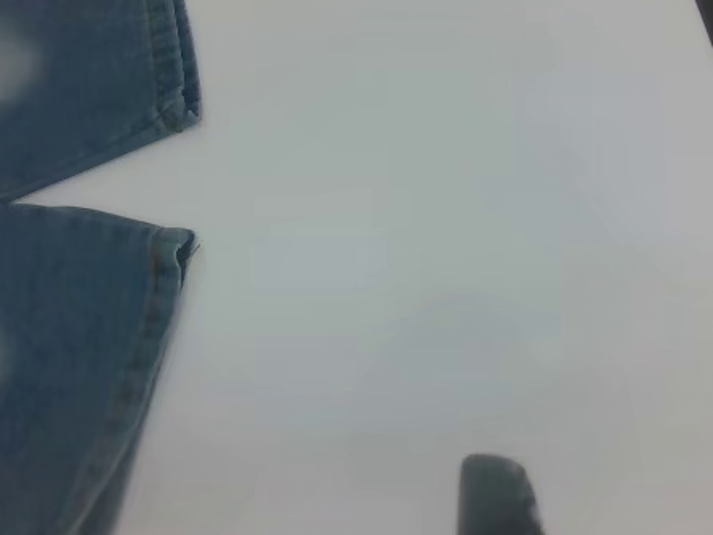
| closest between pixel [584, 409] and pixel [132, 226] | Pixel [584, 409] |
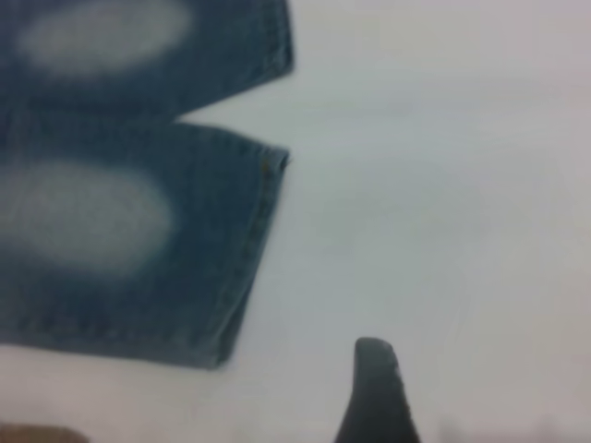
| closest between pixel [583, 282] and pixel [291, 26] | Pixel [583, 282] |
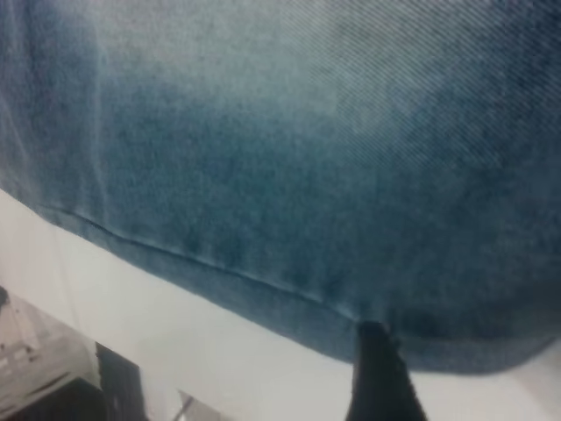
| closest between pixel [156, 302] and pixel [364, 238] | Pixel [364, 238] |
